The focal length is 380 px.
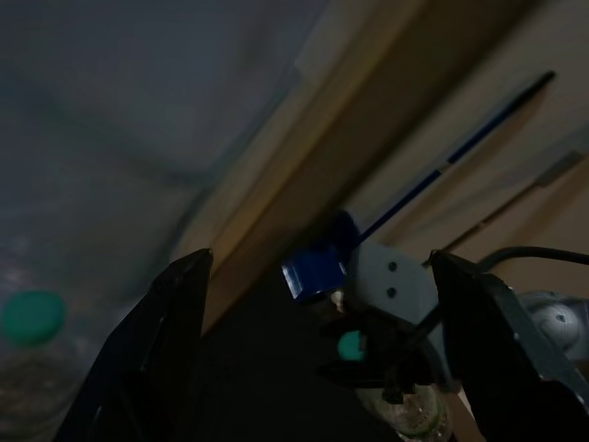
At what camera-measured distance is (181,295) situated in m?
0.082

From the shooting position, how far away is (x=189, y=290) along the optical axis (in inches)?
3.44

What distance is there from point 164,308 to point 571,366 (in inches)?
3.03

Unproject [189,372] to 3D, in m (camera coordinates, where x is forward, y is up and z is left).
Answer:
(0.087, -0.036, 0.025)

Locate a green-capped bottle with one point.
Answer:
(32, 322)

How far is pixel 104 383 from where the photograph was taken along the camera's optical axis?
2.48 inches

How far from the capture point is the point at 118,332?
0.072 m

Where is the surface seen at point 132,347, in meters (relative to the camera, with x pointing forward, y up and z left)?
(0.068, -0.023, 0.030)

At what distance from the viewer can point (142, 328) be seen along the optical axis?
72 millimetres

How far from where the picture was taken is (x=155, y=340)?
0.228 feet

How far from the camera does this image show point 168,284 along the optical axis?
8.3cm

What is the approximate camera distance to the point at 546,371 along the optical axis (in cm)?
6.5
